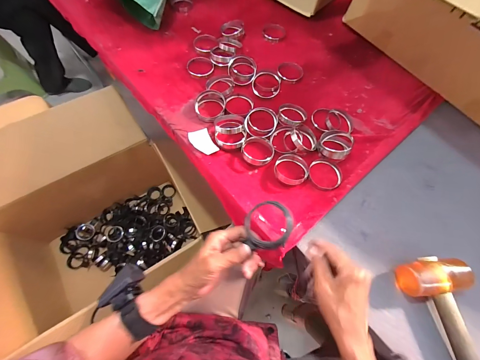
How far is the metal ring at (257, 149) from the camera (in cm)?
50.5
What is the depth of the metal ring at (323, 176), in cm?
51.0
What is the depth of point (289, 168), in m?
0.500
